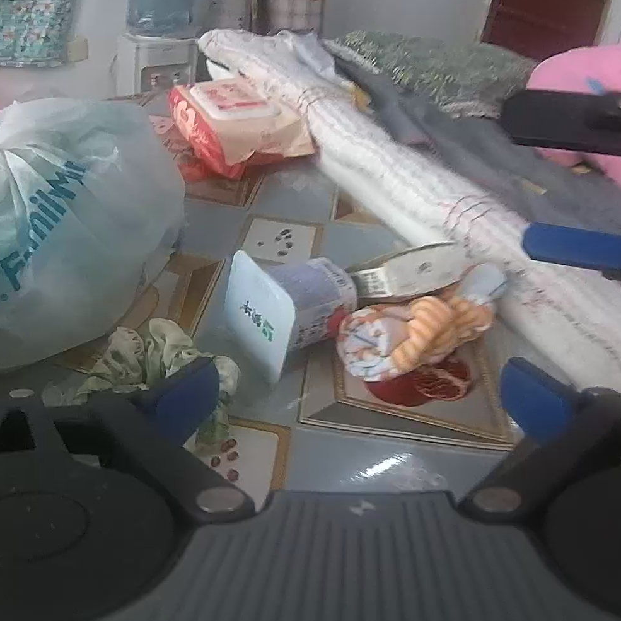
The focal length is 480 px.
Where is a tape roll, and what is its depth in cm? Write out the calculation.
Pixel: (418, 267)
Edge pixels: (407, 250), (417, 296)
Apparent size = sqrt((417 - 407)^2 + (296 - 250)^2) = 47 px
Actual size: about 2.8 cm
Distance = focal length * actual size / apparent size = 480 * 2.8 / 47 = 28.6 cm
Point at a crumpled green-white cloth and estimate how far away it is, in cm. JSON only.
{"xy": [146, 359], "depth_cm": 22.2}
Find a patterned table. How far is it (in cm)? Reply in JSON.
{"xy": [393, 448], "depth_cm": 24.3}
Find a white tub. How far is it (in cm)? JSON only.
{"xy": [287, 307], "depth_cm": 25.4}
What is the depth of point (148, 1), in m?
1.359
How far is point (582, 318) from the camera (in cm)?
30.6
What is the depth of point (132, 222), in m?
0.265
